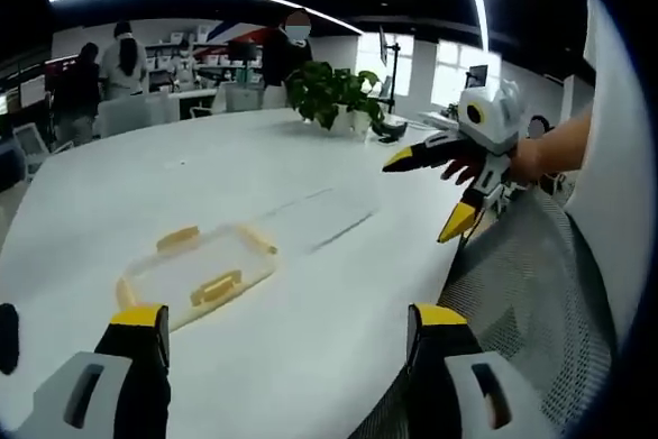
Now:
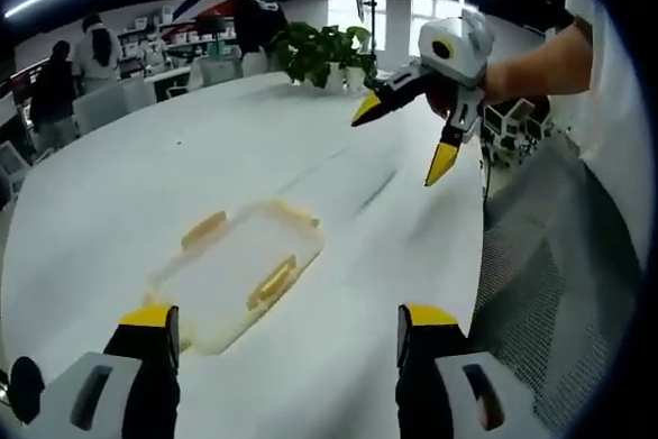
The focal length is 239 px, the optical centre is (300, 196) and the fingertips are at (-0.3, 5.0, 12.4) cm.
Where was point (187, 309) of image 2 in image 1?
[149, 297]
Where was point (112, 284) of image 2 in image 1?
[96, 268]
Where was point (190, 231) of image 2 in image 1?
[165, 237]
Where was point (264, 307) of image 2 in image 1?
[208, 307]
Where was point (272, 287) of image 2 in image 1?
[214, 292]
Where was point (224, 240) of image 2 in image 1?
[197, 251]
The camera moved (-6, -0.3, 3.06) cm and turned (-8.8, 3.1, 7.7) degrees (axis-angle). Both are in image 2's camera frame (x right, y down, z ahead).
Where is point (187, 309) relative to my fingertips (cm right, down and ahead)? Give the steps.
Same point in image 1: (149, 297)
Lens distortion: too large to triangulate
Depth ≈ 18.5 cm
Right of the camera ≈ -10.5 cm
Down from the camera ≈ 10.4 cm
From the fingertips = (right, down, depth) - fingertips = (-10.5, 10.4, 18.5) - (-0.3, 5.0, 12.4) = (-10.2, 5.4, 6.1) cm
Would closing now pinch that exact spot? no
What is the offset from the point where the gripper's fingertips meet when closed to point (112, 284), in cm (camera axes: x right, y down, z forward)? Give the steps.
Same point in image 1: (96, 268)
Lens distortion: too large to triangulate
Depth ≈ 19.4 cm
Right of the camera ≈ -21.4 cm
Down from the camera ≈ 10.0 cm
From the fingertips = (right, down, depth) - fingertips = (-21.4, 10.0, 19.4) - (-0.3, 5.0, 12.4) = (-21.1, 5.0, 7.0) cm
Would closing now pinch that exact spot? no
